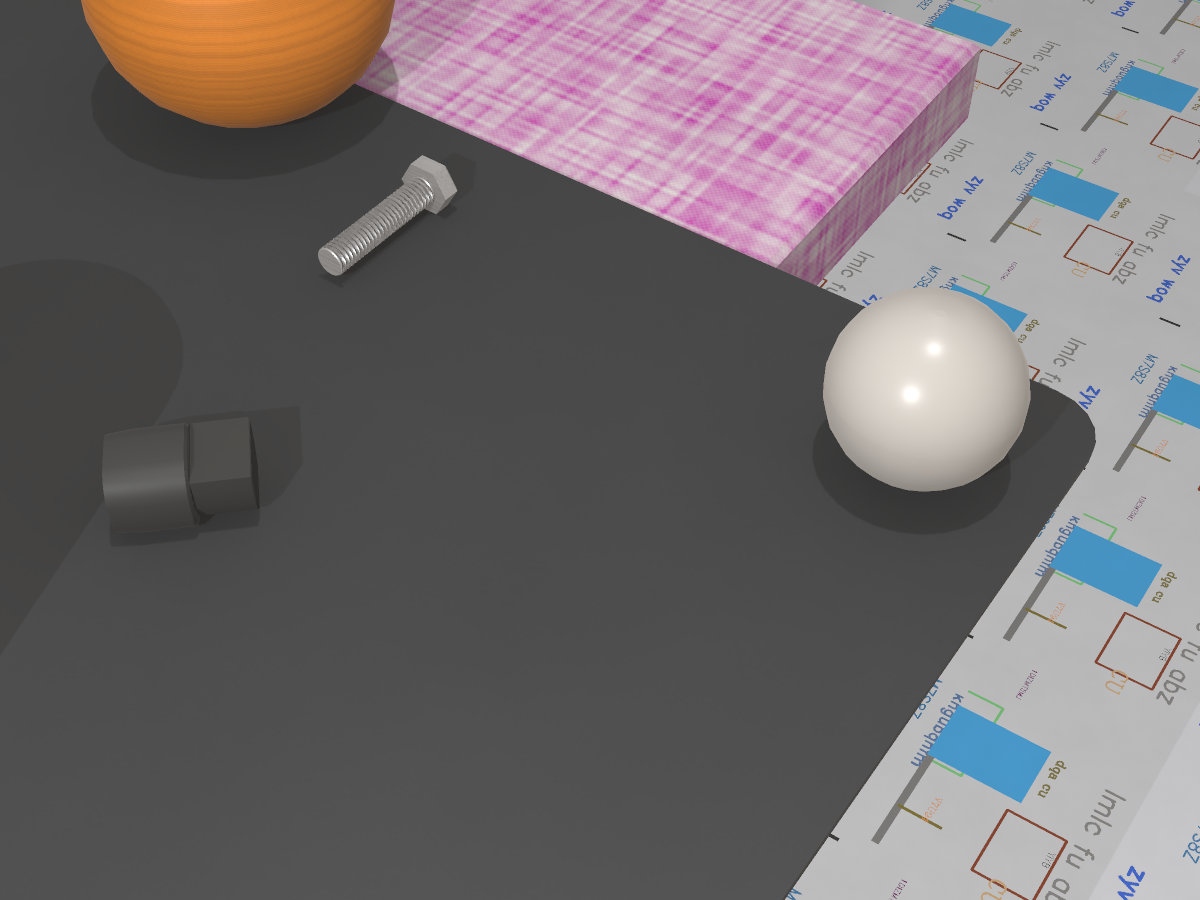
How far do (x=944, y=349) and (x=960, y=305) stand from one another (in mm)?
13

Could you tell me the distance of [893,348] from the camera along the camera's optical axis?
352mm

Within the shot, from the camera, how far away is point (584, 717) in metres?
0.34

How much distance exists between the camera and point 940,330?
0.35 metres

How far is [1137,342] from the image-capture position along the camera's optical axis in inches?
56.06

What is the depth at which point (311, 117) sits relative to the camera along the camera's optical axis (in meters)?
0.47

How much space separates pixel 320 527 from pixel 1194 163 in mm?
1383

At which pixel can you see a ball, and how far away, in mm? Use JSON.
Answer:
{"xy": [926, 389], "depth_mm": 348}

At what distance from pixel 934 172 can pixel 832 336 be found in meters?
1.21

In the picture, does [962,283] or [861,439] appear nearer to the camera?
[861,439]

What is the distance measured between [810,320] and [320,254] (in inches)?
4.64

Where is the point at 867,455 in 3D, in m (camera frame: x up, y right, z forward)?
(-0.001, 0.055, 0.360)

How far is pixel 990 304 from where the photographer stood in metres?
1.46

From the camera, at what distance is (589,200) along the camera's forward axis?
447 millimetres

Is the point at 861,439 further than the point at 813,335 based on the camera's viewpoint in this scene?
No

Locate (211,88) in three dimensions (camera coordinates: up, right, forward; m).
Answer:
(0.089, -0.095, 0.431)

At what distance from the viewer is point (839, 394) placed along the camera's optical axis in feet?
1.18

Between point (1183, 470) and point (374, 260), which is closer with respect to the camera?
point (374, 260)
